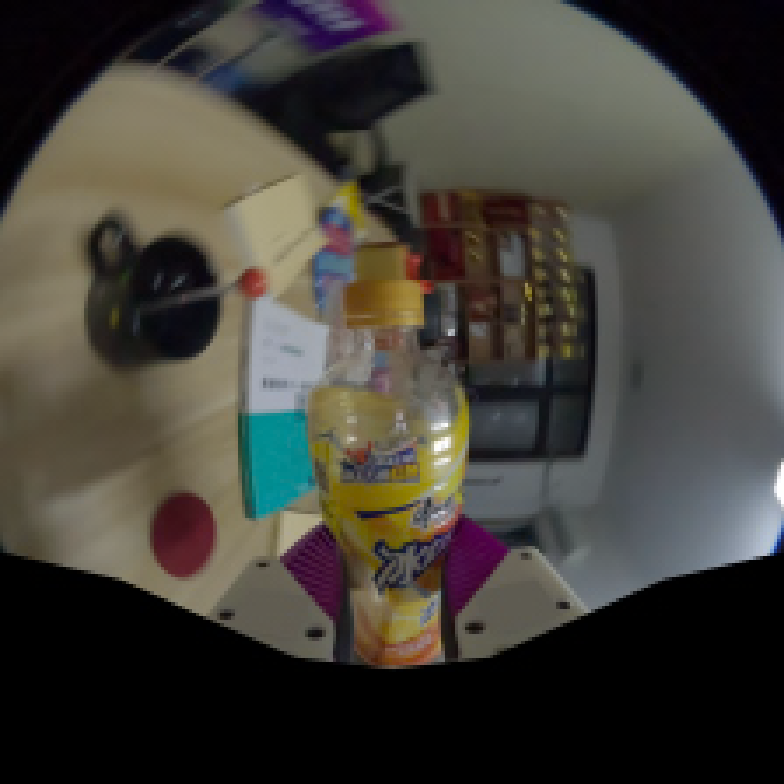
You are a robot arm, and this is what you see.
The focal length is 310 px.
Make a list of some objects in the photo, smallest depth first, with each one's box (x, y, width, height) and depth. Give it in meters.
red round coaster: [150, 494, 67, 84], 0.215 m
blue and yellow package: [312, 182, 52, 136], 0.544 m
beige cardboard box: [354, 242, 56, 38], 0.643 m

